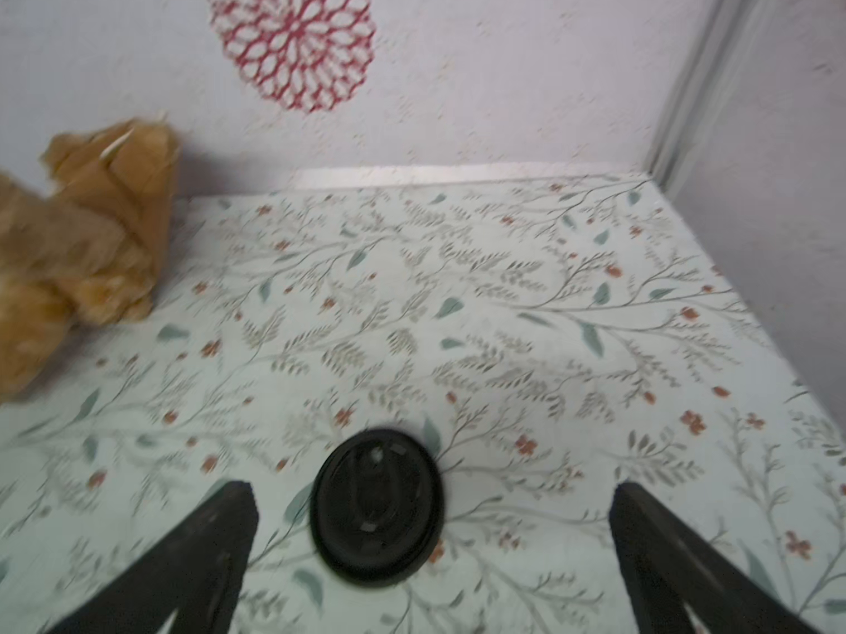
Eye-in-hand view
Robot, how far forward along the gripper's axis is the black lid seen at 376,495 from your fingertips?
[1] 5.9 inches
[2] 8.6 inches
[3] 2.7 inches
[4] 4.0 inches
4
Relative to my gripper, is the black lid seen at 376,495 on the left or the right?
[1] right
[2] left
2
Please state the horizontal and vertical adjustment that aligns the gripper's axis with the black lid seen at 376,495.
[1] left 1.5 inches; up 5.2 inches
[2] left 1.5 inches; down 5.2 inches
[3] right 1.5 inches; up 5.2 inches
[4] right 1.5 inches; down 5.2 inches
2
